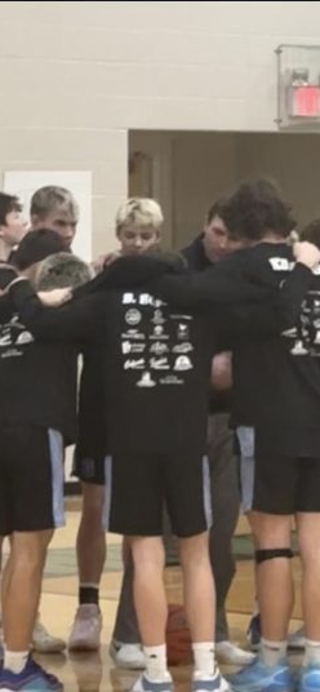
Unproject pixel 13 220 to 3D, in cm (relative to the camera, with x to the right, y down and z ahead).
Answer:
(-51, -44, 877)

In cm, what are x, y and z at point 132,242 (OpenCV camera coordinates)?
(-9, -34, 832)

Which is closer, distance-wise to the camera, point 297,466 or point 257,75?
point 297,466

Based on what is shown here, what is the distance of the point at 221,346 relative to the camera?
836cm

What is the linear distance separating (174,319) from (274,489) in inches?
26.8

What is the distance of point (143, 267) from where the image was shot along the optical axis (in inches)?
321

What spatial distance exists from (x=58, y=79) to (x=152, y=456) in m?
7.94

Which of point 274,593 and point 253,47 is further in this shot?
point 253,47

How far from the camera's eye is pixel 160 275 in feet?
26.7

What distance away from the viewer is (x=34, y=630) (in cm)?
942

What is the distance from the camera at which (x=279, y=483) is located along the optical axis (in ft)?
27.4

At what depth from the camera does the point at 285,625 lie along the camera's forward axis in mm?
8525

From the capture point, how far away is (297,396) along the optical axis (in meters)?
8.32

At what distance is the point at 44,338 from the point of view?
8216 millimetres

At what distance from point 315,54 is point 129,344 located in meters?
9.04

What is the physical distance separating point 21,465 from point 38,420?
161mm

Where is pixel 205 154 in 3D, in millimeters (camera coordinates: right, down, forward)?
(338, -1408, 18472)

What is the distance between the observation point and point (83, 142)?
1596 centimetres

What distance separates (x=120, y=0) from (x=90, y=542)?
4.97 m

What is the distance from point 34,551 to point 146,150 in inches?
383

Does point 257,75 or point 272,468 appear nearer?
point 272,468
